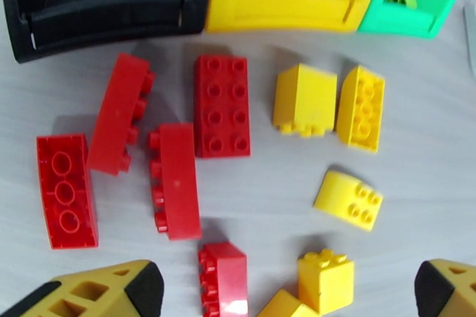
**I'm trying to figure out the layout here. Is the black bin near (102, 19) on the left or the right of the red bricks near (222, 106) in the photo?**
left

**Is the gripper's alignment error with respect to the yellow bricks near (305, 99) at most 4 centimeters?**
yep

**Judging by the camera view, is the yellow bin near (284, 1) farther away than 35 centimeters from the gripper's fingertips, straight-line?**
nope

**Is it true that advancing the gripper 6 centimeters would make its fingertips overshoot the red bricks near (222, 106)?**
nope

